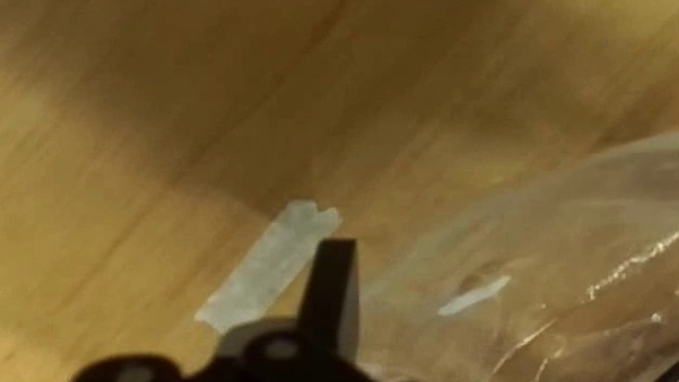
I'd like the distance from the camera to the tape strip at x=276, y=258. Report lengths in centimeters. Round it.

19cm

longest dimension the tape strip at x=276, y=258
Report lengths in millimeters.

40mm

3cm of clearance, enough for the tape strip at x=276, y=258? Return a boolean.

true

